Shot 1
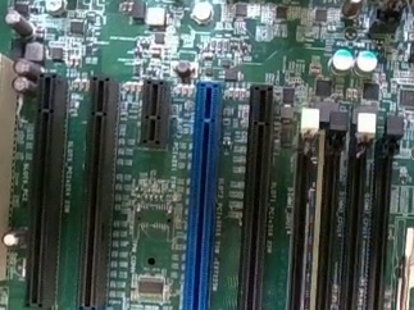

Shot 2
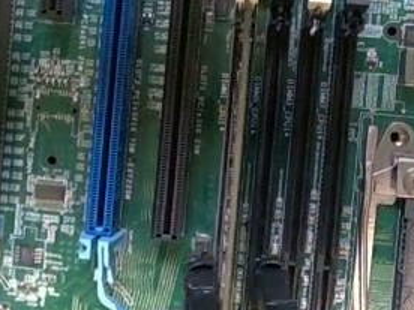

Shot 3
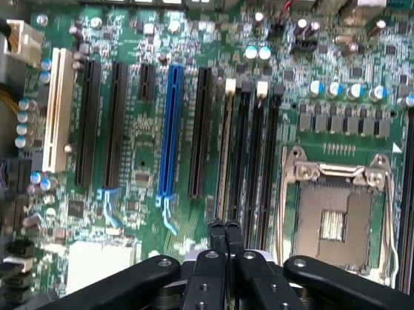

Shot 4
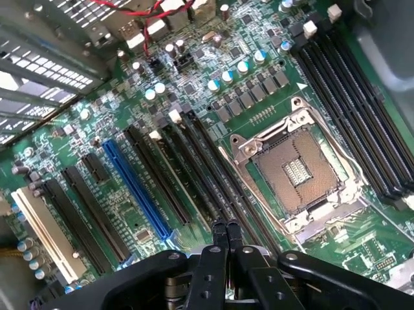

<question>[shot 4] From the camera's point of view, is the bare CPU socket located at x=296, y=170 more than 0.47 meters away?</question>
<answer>No.</answer>
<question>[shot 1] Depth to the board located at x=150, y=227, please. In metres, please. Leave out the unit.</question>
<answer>0.201</answer>
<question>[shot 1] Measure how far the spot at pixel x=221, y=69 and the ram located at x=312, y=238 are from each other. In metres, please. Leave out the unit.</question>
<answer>0.076</answer>
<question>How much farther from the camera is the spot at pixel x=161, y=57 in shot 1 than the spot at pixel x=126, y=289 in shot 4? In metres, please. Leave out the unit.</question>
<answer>0.127</answer>
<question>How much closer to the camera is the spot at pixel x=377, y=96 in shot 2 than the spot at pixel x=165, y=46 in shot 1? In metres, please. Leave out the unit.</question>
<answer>0.028</answer>
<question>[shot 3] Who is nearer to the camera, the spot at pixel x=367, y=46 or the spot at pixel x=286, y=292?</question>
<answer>spot at pixel x=286, y=292</answer>
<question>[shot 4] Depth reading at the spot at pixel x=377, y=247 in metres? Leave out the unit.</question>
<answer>0.202</answer>
